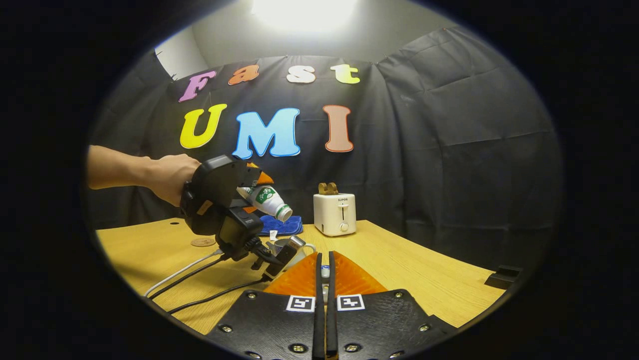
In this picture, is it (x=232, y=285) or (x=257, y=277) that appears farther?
(x=257, y=277)

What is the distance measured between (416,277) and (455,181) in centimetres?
47.2

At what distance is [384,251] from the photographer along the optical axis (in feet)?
1.172

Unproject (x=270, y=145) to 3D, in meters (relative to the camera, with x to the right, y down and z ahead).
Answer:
(-0.256, -0.223, 0.770)

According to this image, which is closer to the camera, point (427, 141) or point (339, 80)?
point (427, 141)

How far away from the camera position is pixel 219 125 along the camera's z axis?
734 millimetres

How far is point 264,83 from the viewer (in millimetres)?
817

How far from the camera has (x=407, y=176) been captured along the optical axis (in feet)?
2.251

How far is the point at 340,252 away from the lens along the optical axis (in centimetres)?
39.1

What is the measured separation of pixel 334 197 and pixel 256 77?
3.522 feet

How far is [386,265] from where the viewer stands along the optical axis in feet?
0.916

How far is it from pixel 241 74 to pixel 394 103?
3.646 feet

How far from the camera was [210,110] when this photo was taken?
724 millimetres

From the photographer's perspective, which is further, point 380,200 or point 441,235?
point 380,200

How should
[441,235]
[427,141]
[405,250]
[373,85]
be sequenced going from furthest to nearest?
[373,85]
[427,141]
[441,235]
[405,250]

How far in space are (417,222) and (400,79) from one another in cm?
94.4

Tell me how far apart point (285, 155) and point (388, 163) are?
537mm

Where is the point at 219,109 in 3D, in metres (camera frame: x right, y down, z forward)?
(-0.622, -0.523, 0.735)

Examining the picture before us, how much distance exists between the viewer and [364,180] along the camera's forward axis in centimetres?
84.0

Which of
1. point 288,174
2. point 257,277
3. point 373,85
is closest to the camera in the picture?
point 257,277

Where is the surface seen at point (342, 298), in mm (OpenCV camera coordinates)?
(12, 68, 63)

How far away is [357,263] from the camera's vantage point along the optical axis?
12.27 inches

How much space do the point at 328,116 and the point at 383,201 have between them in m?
0.610
